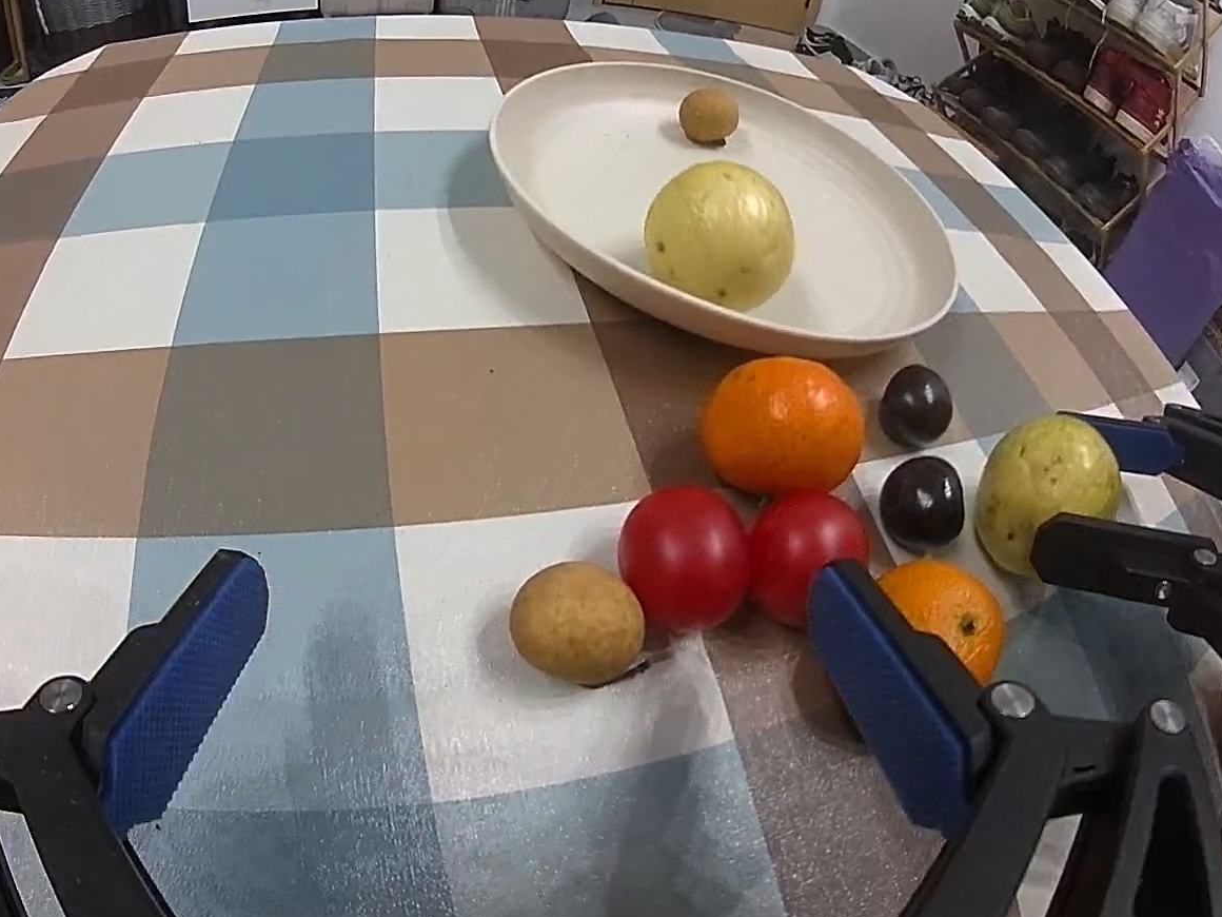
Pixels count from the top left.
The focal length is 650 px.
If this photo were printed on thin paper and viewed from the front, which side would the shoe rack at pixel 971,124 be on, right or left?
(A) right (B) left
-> (A)
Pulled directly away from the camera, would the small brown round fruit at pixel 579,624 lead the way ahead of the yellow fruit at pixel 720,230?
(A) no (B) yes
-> (A)
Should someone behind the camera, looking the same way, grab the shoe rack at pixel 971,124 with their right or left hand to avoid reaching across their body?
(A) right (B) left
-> (A)
